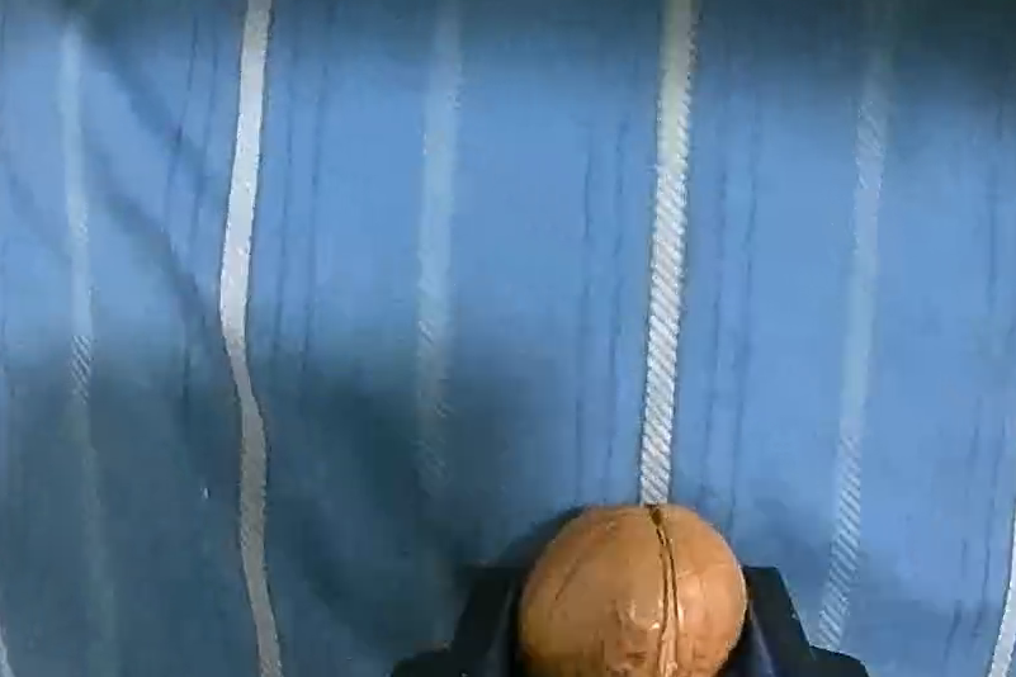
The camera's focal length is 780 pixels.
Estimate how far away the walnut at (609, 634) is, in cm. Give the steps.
Physical size ≈ 3.0 cm
Opposite edges: (519, 634), (738, 634)
Size in the image = 738 - 519 = 219 px
Depth = focal length · physical size / size in the image = 780 · 3.0 / 219 = 10.7 cm
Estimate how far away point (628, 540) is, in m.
0.10
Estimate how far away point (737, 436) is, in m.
0.11
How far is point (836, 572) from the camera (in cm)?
11.0
